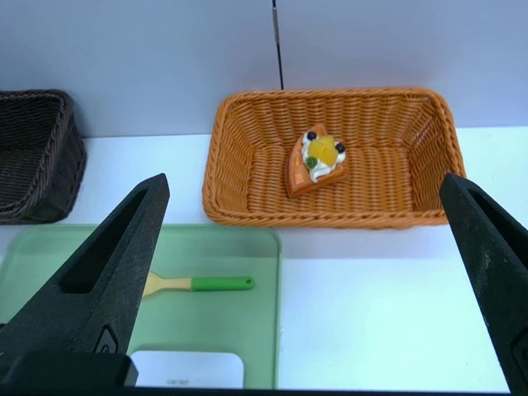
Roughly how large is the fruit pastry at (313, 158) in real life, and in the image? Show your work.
Real span ≈ 7.9 cm
Edges: (286, 168), (344, 147)
Span in pixels = sqrt((344 - 286)^2 + (168 - 147)^2) = 62 px
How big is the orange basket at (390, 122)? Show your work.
Real span ≈ 29.6 cm
Edges: (207, 162), (461, 156)
Span in pixels = sqrt((461 - 207)^2 + (162 - 156)^2) = 254 px
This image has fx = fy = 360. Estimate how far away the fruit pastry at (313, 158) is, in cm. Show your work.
Depth = focal length * real span / span in pixels = 360 * 7.9 / 62 = 45.9 cm
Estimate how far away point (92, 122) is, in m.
0.56
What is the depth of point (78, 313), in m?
0.07
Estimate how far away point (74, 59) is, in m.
0.45
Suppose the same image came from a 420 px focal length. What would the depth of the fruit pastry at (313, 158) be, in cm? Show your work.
Depth = focal length * real span / span in pixels = 420 * 7.9 / 62 = 53.5 cm
